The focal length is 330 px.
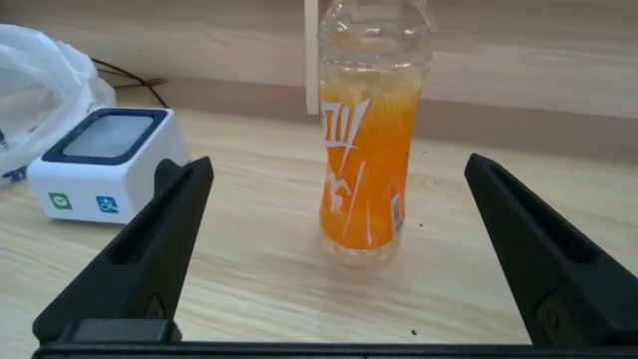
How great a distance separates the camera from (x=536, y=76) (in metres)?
0.465

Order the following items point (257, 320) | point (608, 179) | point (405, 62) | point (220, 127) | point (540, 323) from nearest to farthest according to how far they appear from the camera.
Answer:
1. point (540, 323)
2. point (405, 62)
3. point (257, 320)
4. point (608, 179)
5. point (220, 127)

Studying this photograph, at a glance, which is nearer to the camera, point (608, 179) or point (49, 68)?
point (608, 179)

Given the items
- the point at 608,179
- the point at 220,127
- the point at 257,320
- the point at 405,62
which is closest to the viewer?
the point at 405,62

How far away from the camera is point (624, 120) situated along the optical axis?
463 millimetres

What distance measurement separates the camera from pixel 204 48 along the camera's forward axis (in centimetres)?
59.5

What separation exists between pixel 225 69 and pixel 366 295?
0.511 m

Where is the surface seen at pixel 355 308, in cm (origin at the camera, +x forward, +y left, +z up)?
(24.2, -2.8, -9.8)

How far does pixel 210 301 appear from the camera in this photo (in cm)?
24.8

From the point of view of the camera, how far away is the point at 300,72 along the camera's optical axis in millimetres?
574

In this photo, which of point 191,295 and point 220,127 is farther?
point 220,127

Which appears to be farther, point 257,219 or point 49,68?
point 49,68

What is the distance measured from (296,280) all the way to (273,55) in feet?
1.416

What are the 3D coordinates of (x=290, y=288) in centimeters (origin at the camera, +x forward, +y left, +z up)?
(25.7, 2.2, -8.8)

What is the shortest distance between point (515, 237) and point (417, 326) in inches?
6.47

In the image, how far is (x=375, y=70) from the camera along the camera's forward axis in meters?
0.183

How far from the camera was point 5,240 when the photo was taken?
29.8cm

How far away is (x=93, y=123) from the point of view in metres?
0.341

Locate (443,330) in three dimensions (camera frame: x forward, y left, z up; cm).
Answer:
(22.9, -8.9, -10.9)

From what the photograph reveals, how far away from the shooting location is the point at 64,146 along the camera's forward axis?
0.311 metres

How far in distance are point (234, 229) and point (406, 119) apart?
0.622 feet

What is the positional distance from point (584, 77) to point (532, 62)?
73mm

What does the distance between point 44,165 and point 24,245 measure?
0.077m
